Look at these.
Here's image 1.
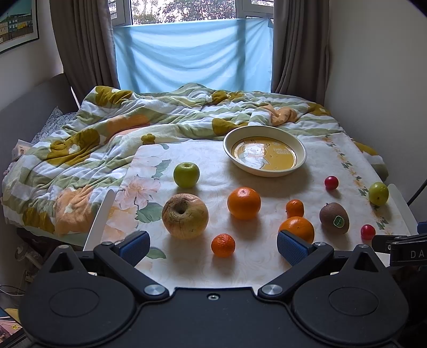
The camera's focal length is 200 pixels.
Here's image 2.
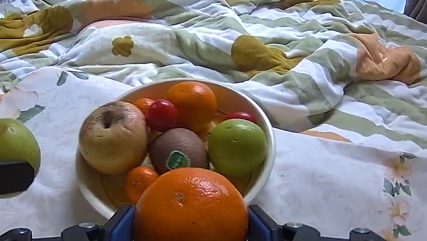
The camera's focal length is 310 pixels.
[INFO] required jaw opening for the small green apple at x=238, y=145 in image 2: 5.3 cm.
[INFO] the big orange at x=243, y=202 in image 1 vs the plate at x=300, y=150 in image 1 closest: The big orange.
